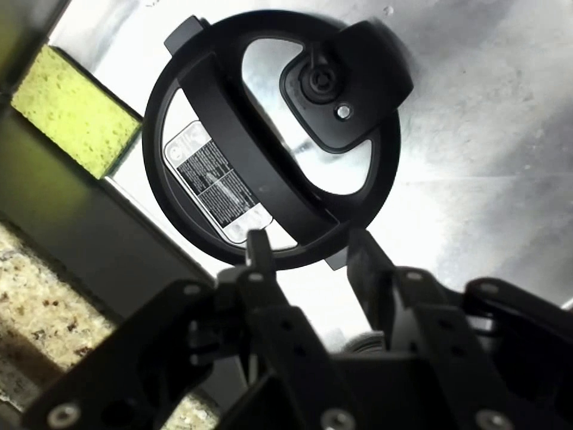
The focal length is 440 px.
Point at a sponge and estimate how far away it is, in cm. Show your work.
Location: (77, 113)
Edge pixels: (28, 73), (122, 152)
Span in pixels = sqrt((122 - 28)**2 + (152 - 73)**2) = 123 px
Actual span ~ 11.8 cm
Distance = focal length * actual span / span in pixels = 440 * 11.8 / 123 = 42.2 cm
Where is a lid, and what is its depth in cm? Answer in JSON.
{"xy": [253, 151], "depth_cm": 30.9}
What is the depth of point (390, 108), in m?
0.322
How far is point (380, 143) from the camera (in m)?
0.338
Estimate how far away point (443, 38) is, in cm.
35.5
